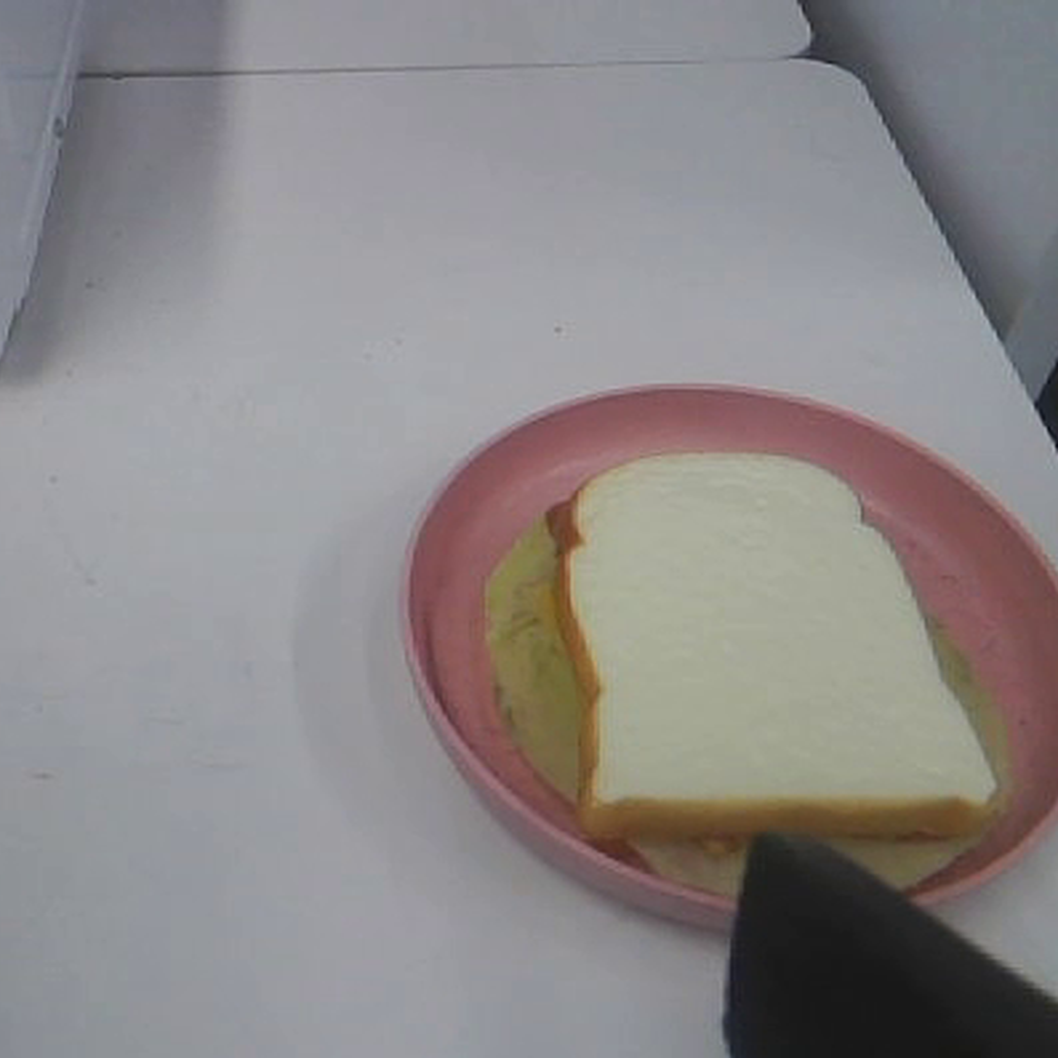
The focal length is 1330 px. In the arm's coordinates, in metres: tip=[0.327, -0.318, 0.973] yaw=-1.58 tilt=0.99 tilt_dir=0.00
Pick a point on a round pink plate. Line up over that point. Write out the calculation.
Round pink plate: pixel (1022, 560)
Where the gripper would land: below the image
Offset right in the image ~ 0.225 m
Offset up in the image ~ 0.215 m
Image right, in the arm's axes = (cos(yaw), sin(yaw)) = (cos(-1.58), sin(-1.58)) = (-0.009, -1.000)
Image up, in the arm's axes = (-sin(yaw), cos(yaw)) = (1.000, -0.009)
Move = offset right * image right + offset up * image up = 0.225 * (-0.009, -1.000) + 0.215 * (1.000, -0.009) = (0.213, -0.227) m
Goal = tip + move = (0.327, -0.318) + (0.213, -0.227) = (0.540, -0.545) m
Length of the move = sqrt(0.213**2 + (-0.227)**2) = 0.311 m
Lined up before the move (within 0.02 m)? 0.311 >= 0.02, so no
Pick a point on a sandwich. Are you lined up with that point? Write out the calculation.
Sandwich: pixel (768, 640)
Where the gripper would land: below the image
Offset right in the image ~ 0.127 m
Offset up in the image ~ 0.167 m
Image right, in the arm's axes = (cos(yaw), sin(yaw)) = (cos(-1.58), sin(-1.58)) = (-0.009, -1.000)
Image up, in the arm's axes = (-sin(yaw), cos(yaw)) = (1.000, -0.009)
Move = offset right * image right + offset up * image up = 0.127 * (-0.009, -1.000) + 0.167 * (1.000, -0.009) = (0.166, -0.129) m
Goal = tip + move = (0.327, -0.318) + (0.166, -0.129) = (0.493, -0.447) m
Length of the move = sqrt(0.166**2 + (-0.129)**2) = 0.210 m
Lined up (within 0.02 m)? 0.210 >= 0.02, so no
